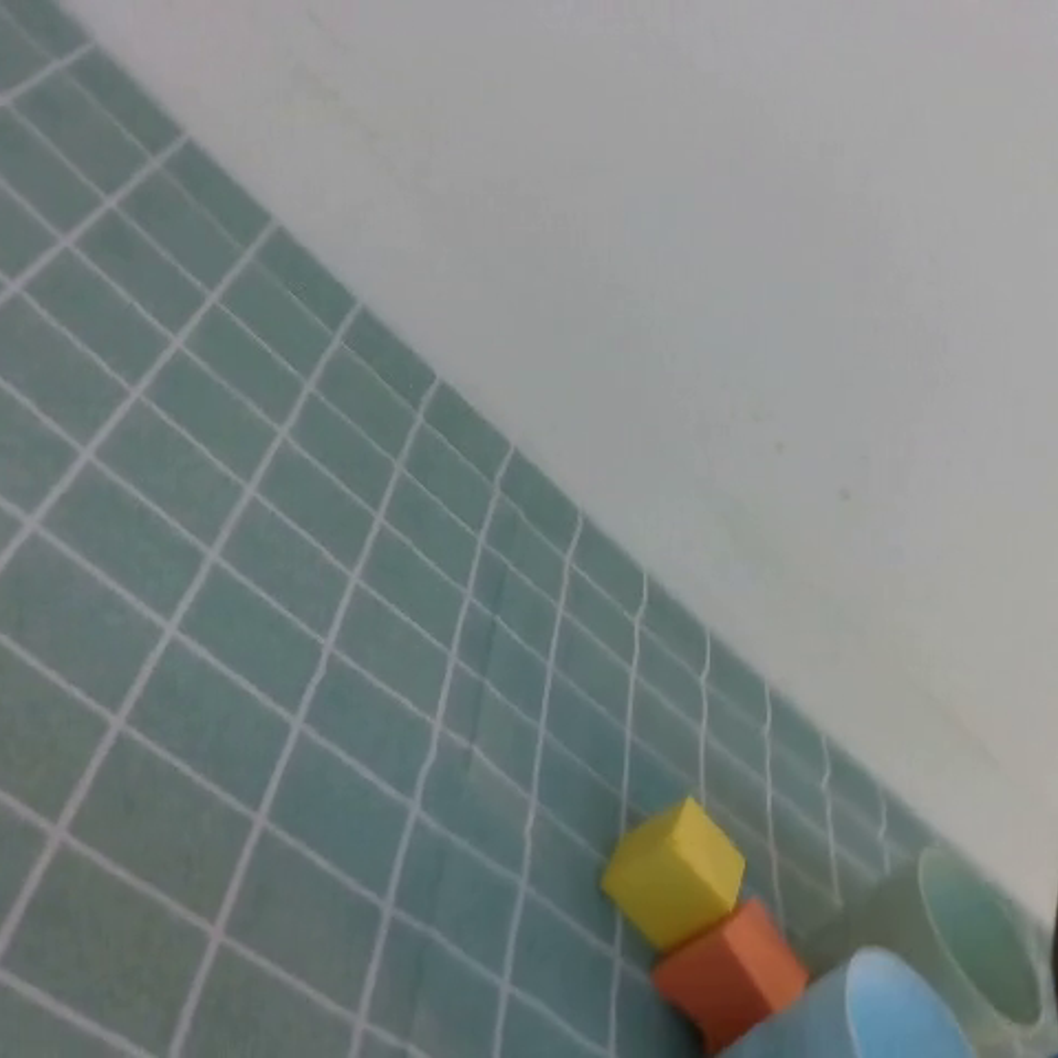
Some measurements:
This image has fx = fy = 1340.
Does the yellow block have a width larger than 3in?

nope

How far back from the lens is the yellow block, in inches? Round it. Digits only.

19

